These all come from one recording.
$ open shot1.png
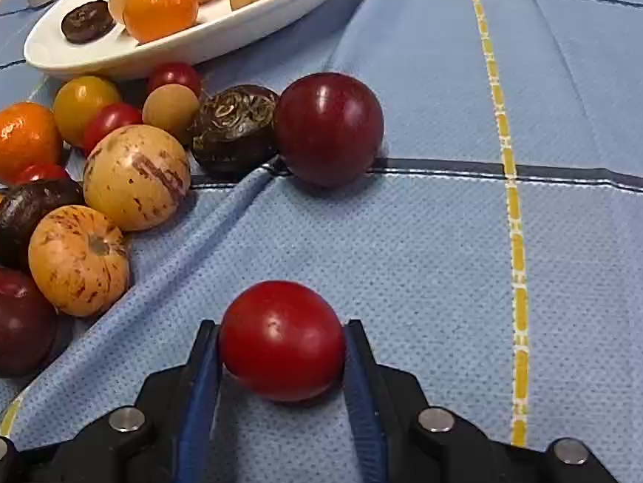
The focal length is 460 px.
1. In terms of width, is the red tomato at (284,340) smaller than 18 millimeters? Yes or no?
no
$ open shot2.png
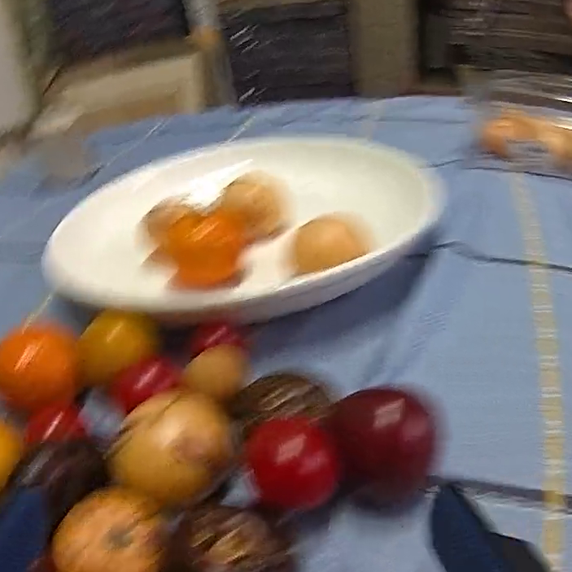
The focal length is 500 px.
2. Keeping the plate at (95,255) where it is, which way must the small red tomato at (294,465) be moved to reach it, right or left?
left
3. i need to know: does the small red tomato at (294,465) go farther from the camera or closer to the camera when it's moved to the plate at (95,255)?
farther
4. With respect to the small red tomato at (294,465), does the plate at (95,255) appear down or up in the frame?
up
